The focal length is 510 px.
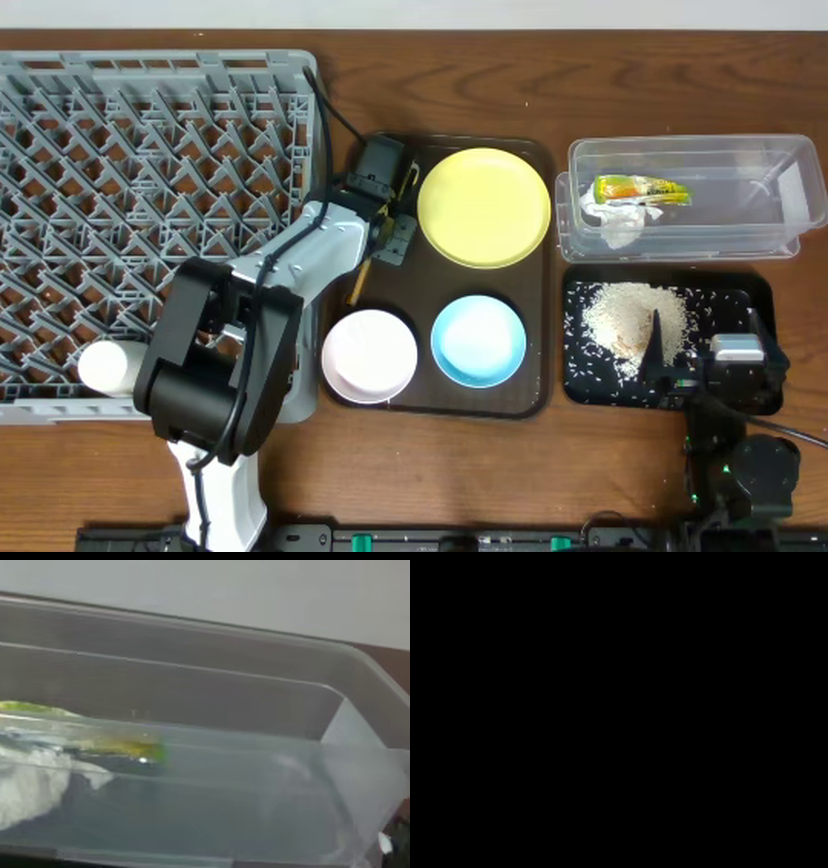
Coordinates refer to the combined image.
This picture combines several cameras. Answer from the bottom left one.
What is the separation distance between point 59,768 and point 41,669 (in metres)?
0.120

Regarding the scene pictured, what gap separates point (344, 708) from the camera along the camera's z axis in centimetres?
39.3

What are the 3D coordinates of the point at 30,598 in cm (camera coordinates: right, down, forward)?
(-20.7, -13.7, 57.7)

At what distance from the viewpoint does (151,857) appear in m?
0.297

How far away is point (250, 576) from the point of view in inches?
24.35

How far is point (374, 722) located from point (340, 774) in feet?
0.286

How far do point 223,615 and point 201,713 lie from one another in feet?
0.883

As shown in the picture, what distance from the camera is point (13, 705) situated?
34.5 centimetres

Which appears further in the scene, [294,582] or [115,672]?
[294,582]

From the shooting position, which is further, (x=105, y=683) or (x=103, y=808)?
(x=105, y=683)

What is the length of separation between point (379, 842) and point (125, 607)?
394mm

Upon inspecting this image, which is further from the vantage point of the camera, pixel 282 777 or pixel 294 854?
pixel 294 854

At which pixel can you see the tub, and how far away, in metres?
(284, 713), 0.415 metres

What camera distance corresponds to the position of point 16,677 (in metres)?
0.344

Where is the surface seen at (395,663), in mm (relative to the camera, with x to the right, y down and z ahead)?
(231, -65, 672)

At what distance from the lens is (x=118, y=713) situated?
38.5 centimetres

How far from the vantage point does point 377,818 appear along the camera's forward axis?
0.320 meters

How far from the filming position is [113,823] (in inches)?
11.08
